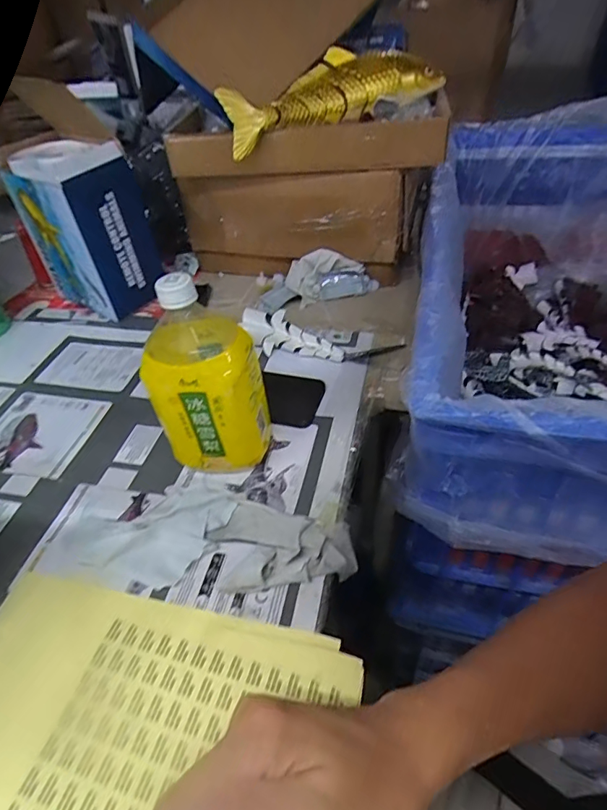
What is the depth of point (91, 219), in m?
0.650
